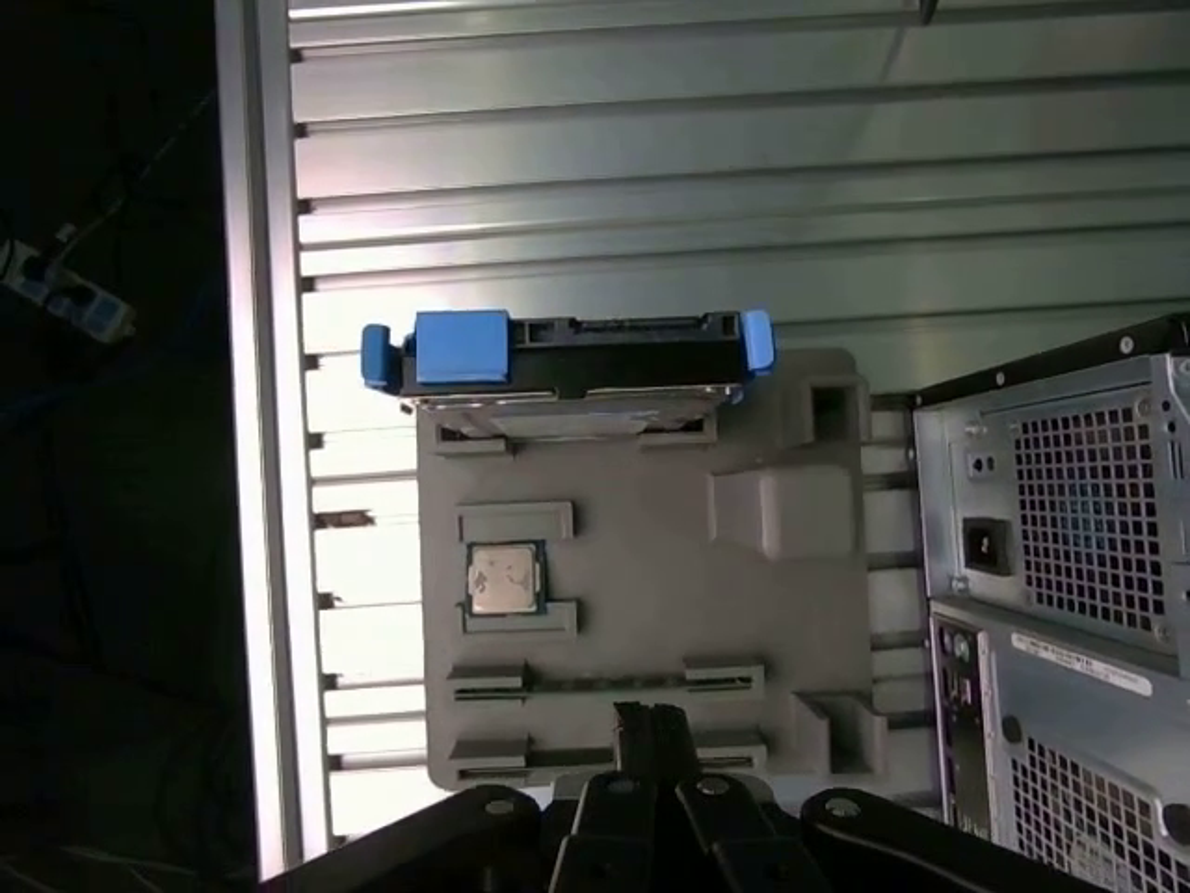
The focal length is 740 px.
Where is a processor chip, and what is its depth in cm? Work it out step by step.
Location: (502, 572)
Opposite edges: (467, 578), (540, 578)
Size in pixels = 540 - 467 = 73 px
True size: about 3.4 cm
Distance from the camera = focal length * true size / size in pixels = 740 * 3.4 / 73 = 34.5 cm
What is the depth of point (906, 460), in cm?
37.0
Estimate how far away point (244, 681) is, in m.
1.15
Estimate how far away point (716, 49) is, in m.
0.38
